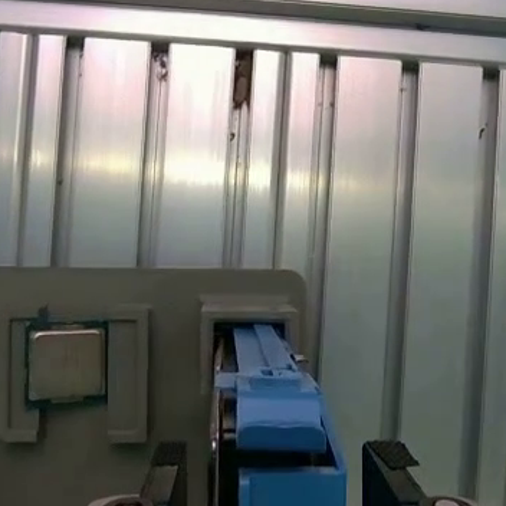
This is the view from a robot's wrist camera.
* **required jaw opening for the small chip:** 3 cm
